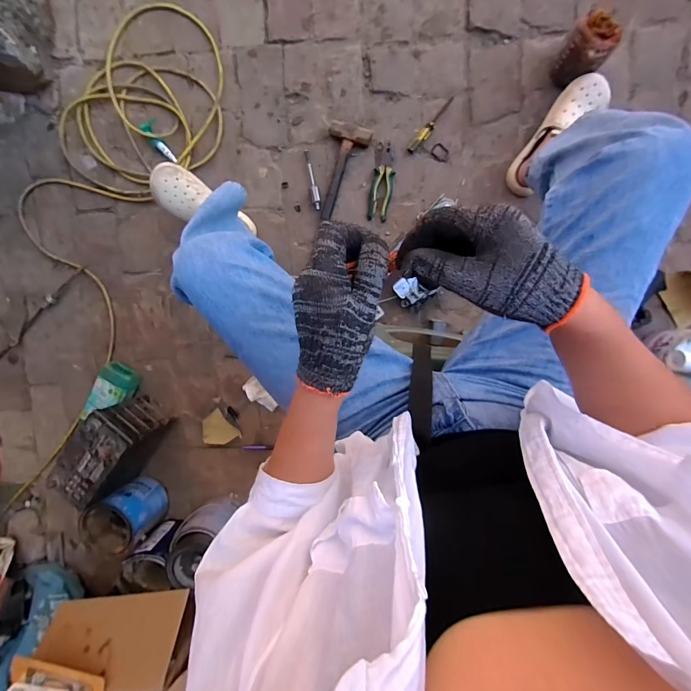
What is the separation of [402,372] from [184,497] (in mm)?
894

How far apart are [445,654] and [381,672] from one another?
49mm

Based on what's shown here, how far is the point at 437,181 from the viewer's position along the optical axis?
0.881 metres

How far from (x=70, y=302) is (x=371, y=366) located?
0.975m

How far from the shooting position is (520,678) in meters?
0.171

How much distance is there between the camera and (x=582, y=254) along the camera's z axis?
0.452m

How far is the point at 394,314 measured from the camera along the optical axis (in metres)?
0.938

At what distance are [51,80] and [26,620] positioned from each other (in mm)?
1490

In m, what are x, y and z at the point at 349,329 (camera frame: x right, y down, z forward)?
(0.003, -0.013, 0.287)

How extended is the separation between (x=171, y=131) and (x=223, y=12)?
306 millimetres

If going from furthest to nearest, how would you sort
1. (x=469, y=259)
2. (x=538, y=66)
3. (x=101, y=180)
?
(x=101, y=180), (x=538, y=66), (x=469, y=259)

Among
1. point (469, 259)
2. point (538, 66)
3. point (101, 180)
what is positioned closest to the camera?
point (469, 259)

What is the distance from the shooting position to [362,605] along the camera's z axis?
222 millimetres

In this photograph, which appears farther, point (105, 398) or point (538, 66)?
point (105, 398)

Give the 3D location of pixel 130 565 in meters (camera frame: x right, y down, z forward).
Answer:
(-0.592, 0.606, 0.977)

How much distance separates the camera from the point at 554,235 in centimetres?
48.6

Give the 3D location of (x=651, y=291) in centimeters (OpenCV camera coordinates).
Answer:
(75.2, -13.2, 87.0)

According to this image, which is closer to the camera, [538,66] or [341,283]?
[341,283]

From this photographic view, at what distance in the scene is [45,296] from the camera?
1.009 m

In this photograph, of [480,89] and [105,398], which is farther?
[105,398]

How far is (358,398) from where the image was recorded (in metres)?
0.511

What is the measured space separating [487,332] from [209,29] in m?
0.993

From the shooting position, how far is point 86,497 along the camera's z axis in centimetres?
85.7
